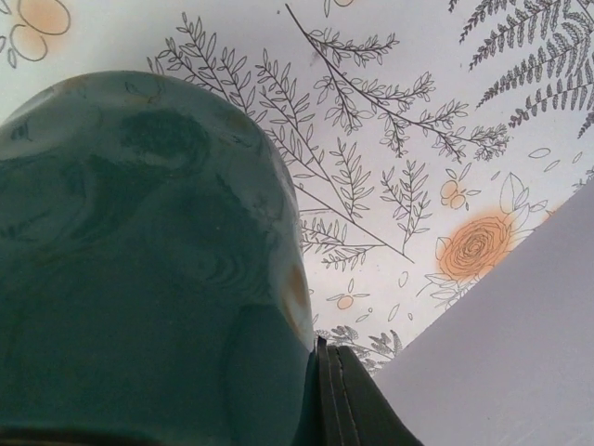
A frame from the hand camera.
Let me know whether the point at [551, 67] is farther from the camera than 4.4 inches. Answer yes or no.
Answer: Yes
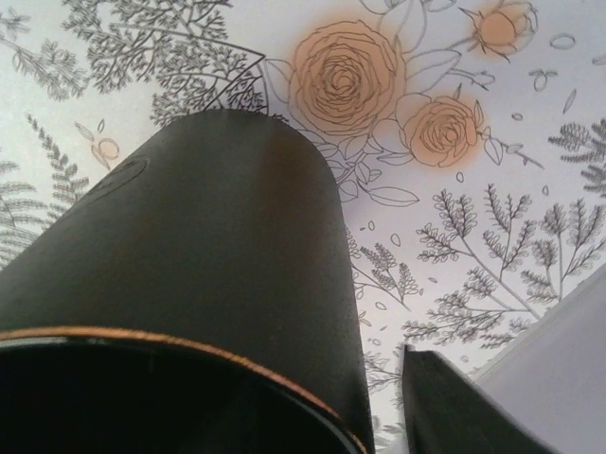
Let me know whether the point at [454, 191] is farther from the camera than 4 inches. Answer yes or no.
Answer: Yes
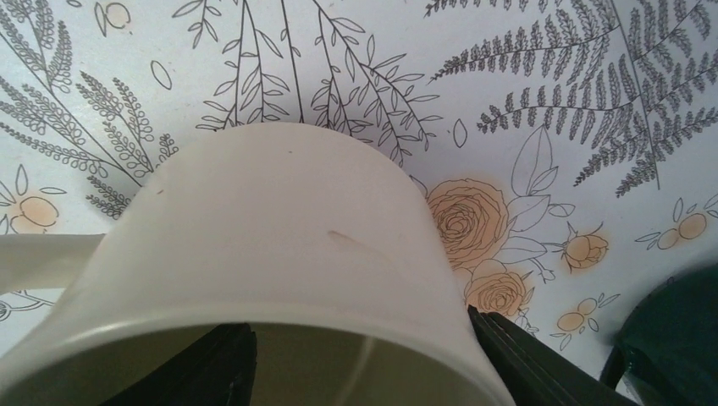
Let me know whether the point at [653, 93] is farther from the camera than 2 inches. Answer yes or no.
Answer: Yes
